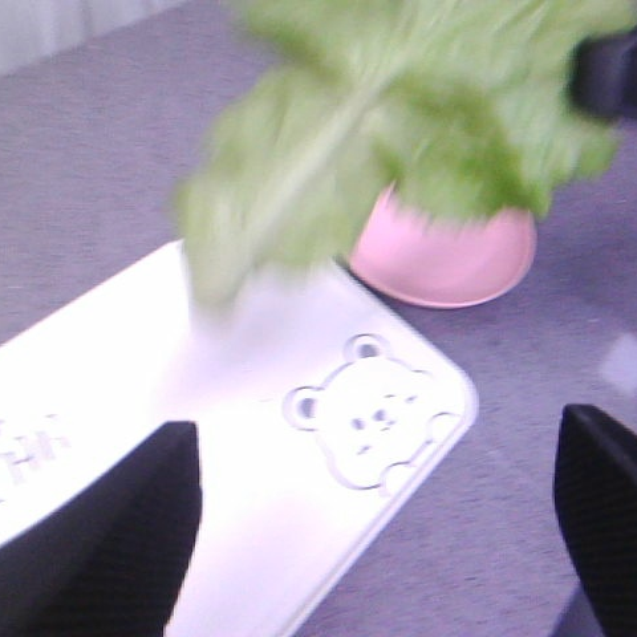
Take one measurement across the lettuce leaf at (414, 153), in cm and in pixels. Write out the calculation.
Physical span: about 13.7 cm
Edge pixels: (207, 153), (612, 153)
Span in pixels = 612 - 207 = 405 px
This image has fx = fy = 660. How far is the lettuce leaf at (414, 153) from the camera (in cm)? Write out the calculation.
Depth = focal length * physical span / span in pixels = 660 * 13.7 / 405 = 22.3 cm
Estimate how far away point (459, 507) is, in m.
0.471
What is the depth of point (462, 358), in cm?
54.1
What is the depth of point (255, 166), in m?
0.196
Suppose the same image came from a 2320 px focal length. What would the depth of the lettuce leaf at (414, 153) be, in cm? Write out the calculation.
Depth = focal length * physical span / span in pixels = 2320 * 13.7 / 405 = 78.5 cm
